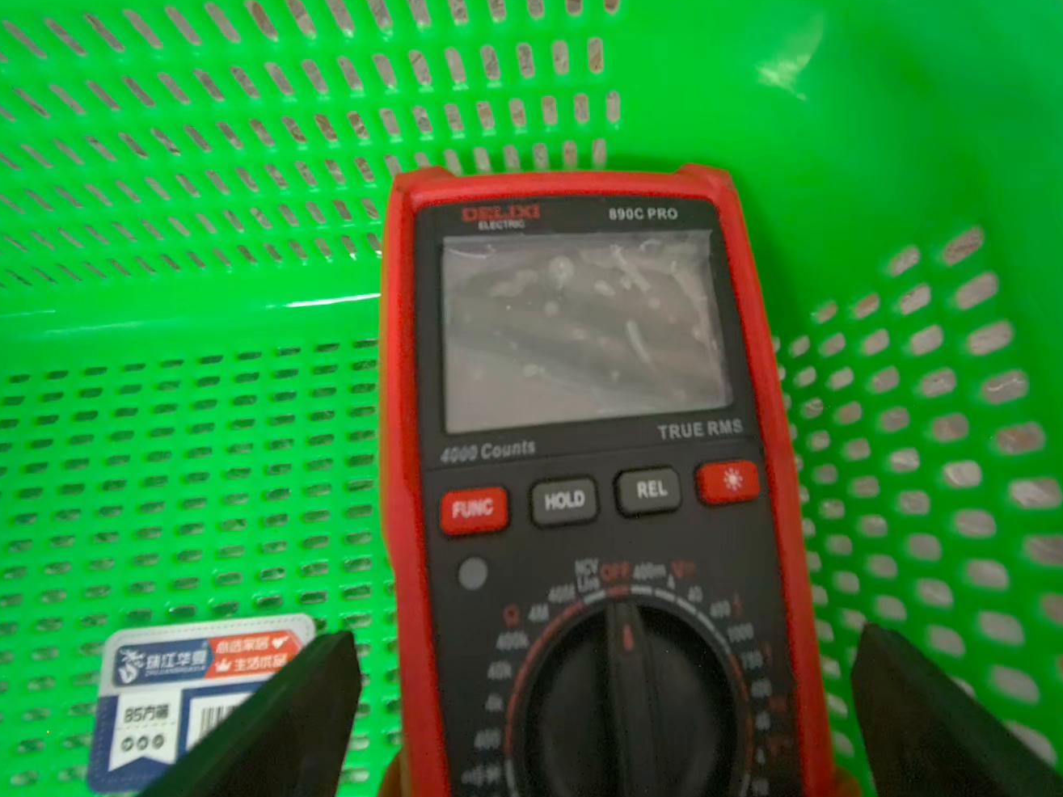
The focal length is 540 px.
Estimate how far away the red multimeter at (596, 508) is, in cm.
9.5
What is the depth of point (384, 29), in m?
0.102
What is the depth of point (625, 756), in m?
0.081
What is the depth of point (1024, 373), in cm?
8.0
